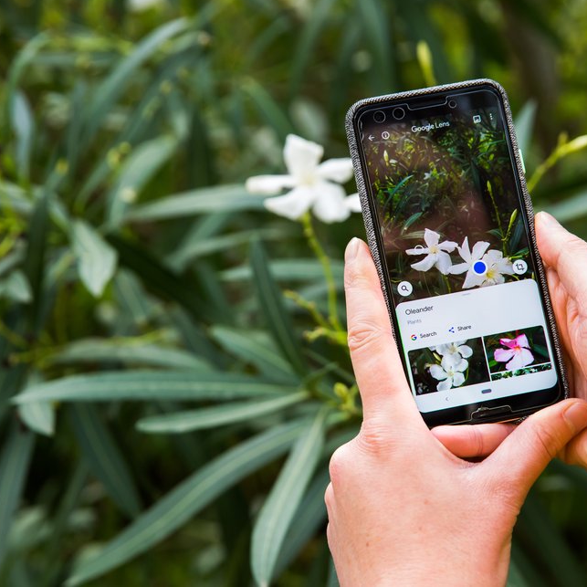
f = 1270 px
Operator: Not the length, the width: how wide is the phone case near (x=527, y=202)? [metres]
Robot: 0.074 metres
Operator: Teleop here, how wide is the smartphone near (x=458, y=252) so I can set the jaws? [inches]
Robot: 2.7 inches
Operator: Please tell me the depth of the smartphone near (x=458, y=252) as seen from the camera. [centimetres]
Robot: 54.3 centimetres
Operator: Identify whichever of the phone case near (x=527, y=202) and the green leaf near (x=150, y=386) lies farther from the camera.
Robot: the green leaf
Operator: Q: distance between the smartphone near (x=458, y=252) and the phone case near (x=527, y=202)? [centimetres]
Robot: 3.6 centimetres
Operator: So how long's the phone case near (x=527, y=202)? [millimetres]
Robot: 149 millimetres
